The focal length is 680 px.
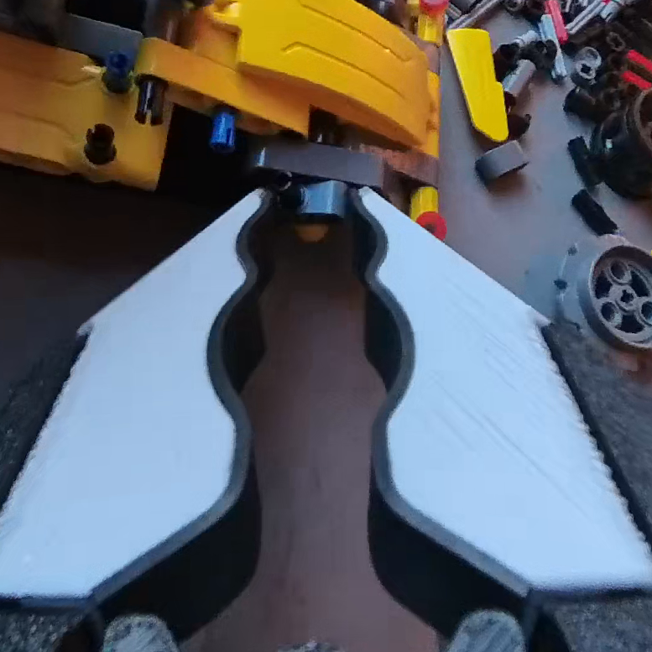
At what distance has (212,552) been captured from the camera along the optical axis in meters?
0.071

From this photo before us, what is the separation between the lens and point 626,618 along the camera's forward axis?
0.065 metres

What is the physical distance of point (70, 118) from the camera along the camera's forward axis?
0.423 feet

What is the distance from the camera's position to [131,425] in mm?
82

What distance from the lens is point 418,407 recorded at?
0.278ft

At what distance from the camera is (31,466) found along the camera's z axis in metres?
0.076

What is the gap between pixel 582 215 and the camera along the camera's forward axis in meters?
0.207

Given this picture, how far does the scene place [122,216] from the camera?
0.528 ft

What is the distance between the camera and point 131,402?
0.276 feet
